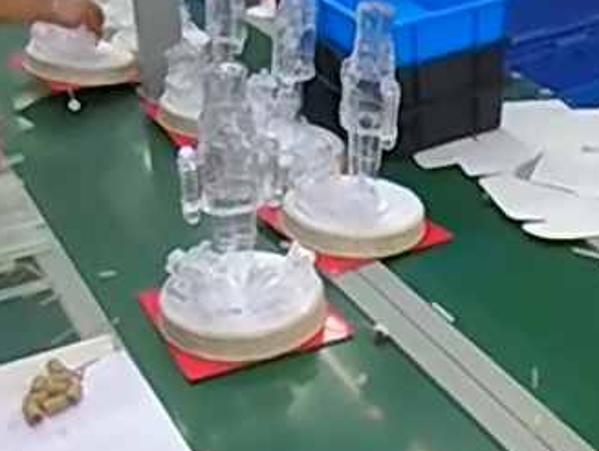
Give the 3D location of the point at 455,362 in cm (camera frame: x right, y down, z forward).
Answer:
(19.5, 17.1, 128.8)

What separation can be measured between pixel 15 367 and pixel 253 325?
297 mm

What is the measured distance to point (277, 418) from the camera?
4.436 feet

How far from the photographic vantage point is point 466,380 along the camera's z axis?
4.119ft

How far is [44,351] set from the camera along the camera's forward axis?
53.06 inches

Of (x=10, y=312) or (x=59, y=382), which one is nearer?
(x=59, y=382)

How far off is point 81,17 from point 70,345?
99.2 centimetres

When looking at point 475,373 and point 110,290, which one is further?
point 110,290

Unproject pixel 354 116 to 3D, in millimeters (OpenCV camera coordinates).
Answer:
(81, -159, 1528)

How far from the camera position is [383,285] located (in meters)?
1.399

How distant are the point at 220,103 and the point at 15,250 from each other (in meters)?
0.488

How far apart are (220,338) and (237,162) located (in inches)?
8.66

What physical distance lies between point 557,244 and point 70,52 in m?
1.167

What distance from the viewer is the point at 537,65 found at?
259.1 centimetres

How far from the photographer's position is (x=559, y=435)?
111.2cm

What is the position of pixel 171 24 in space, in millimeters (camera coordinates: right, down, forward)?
(-255, -401, 2126)

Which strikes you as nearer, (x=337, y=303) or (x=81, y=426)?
(x=81, y=426)

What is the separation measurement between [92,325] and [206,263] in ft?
0.709

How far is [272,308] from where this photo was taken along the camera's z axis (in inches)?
51.11

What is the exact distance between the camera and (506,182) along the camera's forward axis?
1732 mm

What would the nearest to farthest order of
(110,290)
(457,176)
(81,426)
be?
(81,426), (110,290), (457,176)

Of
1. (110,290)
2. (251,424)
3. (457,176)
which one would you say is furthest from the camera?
(457,176)

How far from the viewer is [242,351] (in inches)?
52.36
